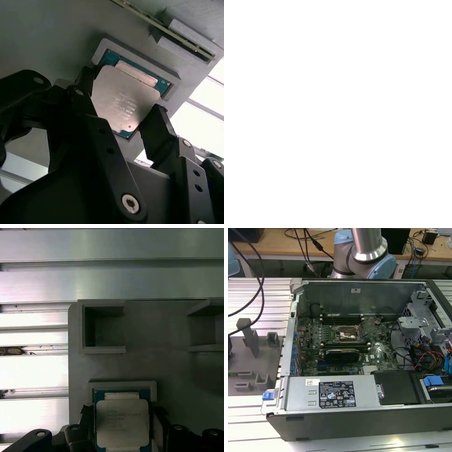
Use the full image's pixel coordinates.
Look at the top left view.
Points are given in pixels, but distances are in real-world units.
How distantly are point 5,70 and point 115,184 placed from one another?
0.13 meters

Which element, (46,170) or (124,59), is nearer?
(124,59)

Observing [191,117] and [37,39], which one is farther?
[191,117]

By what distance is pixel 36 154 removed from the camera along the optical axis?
0.20m

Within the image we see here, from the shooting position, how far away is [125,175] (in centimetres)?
7.1

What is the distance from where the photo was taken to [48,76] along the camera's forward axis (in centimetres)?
15.4

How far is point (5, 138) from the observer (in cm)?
9.0

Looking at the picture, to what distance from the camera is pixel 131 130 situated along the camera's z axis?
0.513 ft

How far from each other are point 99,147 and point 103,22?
8.8 cm

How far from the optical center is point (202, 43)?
0.378 feet

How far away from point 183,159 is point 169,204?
27 mm

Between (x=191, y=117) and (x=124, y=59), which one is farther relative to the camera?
(x=191, y=117)

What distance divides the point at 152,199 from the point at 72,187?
0.03 metres

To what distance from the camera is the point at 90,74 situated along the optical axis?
136 mm

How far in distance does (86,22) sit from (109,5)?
0.02 metres

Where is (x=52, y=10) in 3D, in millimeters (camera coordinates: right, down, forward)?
(-36, -61, 130)

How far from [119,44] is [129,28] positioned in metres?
0.01

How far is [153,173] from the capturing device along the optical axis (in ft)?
0.29

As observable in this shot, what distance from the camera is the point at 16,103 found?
0.09 m

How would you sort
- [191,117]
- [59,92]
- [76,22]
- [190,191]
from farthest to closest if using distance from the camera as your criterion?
[191,117]
[76,22]
[59,92]
[190,191]

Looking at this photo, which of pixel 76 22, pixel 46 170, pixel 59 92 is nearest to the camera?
pixel 59 92

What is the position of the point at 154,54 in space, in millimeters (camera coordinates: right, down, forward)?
(27, -37, 143)

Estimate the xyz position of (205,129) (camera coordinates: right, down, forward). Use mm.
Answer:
(78, 14, 184)
